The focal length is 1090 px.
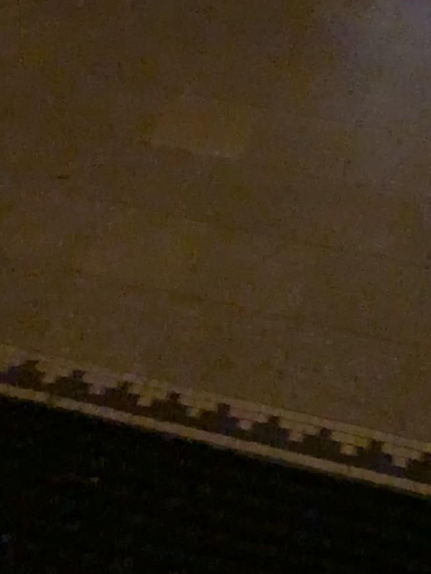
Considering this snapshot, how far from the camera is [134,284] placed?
1.88 metres

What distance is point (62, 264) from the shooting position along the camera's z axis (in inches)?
75.2

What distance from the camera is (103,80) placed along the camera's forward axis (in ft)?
7.65

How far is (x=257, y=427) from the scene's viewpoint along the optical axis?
166 cm

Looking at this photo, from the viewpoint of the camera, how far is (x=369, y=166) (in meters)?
2.16

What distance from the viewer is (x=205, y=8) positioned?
2578mm

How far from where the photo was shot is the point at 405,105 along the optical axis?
2.33 meters

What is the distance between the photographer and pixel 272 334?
5.92 feet

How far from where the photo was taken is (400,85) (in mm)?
2384
